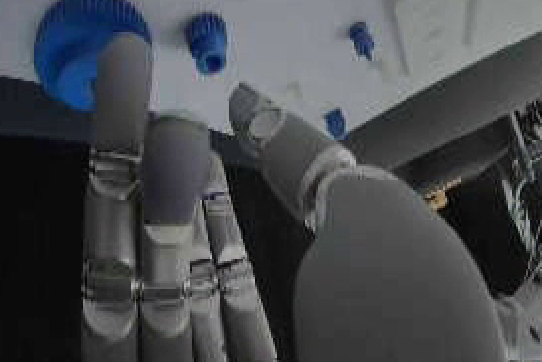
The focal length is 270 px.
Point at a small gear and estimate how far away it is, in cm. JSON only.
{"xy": [206, 42], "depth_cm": 11.4}
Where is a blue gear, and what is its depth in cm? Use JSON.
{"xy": [86, 42], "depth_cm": 8.6}
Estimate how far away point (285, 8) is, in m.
0.13
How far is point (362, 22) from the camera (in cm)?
15.3
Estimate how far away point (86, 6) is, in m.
0.08
